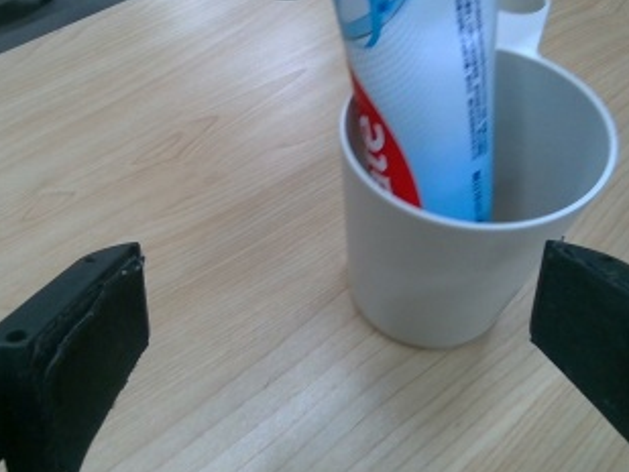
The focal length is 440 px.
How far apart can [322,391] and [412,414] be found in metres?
0.037

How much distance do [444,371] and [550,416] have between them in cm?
4.2

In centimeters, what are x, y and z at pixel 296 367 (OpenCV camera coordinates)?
(-0.8, 5.7, 19.1)

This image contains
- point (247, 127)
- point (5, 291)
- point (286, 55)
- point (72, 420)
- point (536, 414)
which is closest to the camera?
point (72, 420)

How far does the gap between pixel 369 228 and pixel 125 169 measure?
0.613 ft

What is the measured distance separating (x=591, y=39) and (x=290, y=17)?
0.214 m

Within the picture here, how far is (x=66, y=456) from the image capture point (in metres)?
0.063

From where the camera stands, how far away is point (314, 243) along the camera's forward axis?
0.227 meters

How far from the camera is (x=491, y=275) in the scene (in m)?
0.129

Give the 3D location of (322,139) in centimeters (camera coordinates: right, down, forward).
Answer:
(0.5, -5.9, 26.9)

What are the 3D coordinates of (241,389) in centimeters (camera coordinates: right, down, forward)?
(-3.1, 6.6, 18.7)

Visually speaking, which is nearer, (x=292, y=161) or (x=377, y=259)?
(x=377, y=259)

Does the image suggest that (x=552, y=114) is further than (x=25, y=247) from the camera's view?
No

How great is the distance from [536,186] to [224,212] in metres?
0.151

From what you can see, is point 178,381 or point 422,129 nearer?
point 422,129

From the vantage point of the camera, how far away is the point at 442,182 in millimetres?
138

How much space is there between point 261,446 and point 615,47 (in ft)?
1.069

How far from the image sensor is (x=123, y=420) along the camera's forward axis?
181 mm

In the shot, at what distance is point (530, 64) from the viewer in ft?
0.474

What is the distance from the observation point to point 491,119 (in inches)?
5.47

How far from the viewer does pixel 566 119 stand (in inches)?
5.59

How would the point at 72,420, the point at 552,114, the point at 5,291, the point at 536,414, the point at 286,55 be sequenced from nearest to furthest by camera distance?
1. the point at 72,420
2. the point at 552,114
3. the point at 536,414
4. the point at 5,291
5. the point at 286,55

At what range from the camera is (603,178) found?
11.4 centimetres
